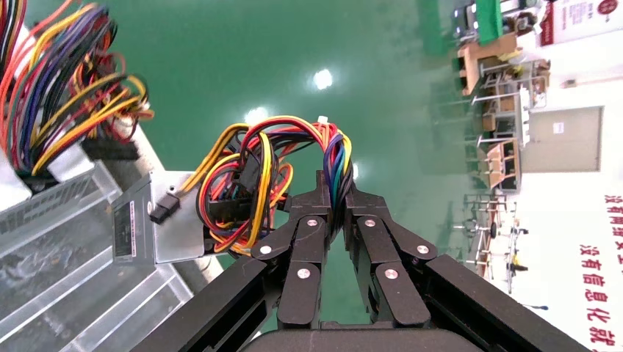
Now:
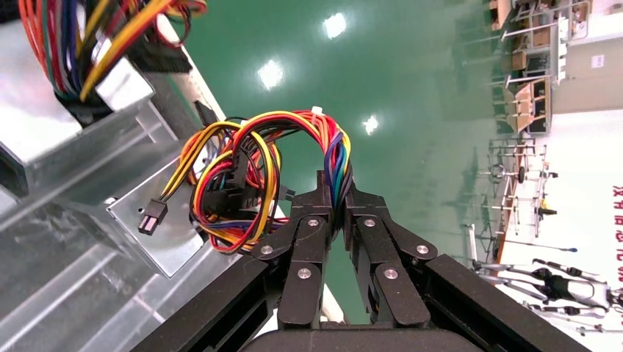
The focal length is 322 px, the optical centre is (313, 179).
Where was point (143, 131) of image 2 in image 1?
[103, 196]
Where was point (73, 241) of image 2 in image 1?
[22, 288]
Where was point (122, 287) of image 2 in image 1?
[61, 331]
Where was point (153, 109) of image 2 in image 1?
[109, 179]
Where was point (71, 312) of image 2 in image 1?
out of view
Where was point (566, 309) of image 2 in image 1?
out of view
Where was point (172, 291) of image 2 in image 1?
[110, 335]
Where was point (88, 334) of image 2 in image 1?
out of view
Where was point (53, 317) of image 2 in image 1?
out of view
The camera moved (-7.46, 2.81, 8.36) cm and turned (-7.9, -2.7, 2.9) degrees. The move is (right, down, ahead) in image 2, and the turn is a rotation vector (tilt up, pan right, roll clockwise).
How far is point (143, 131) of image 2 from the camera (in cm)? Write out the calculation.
In image 1: (103, 196)
Lens distortion: small
Corrected for the turn = (103, 196) rotated by (7.9, 2.7, -2.9) degrees = (124, 162)
Disparity in y = 162 - 131 = 31 px
Pixels from centre = 162 - 179 = -17 px
Depth = (focal length * move down - pixels from centre * move ahead) / disparity = (322 * 2.81 - (-17) * 8.36) / 31 = (904.82 - (-142.12)) / 31 = 1046.94 / 31 = 33.8 cm
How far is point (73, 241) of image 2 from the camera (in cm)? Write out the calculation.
In image 1: (22, 288)
Lens distortion: small
Corrected for the turn = (22, 288) rotated by (7.9, 2.7, -2.9) degrees = (63, 250)
Disparity in x = 63 - 73 = -10 px
Pixels from centre = 63 - 313 = -250 px
Depth = (focal length * move right - pixels from centre * move ahead) / disparity = (322 * (-7.46) - (-250) * 8.36) / (-10) = (-2402.12 - (-2090)) / (-10) = -312.12 / (-10) = 31.2 cm
